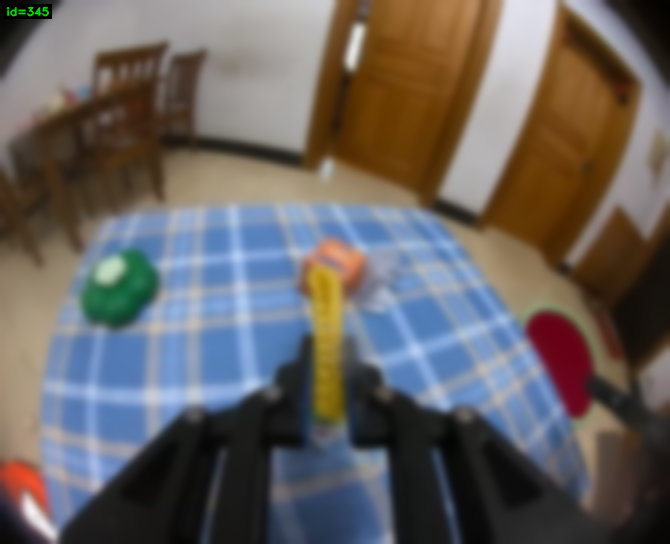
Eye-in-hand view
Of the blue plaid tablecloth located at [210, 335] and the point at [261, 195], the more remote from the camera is the point at [261, 195].
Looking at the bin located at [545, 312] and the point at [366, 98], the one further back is the point at [366, 98].
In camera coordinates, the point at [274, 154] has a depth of 1.7 m.
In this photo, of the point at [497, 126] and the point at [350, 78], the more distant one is the point at [350, 78].
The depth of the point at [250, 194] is 1.4 m.
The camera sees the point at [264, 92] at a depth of 1.4 m.
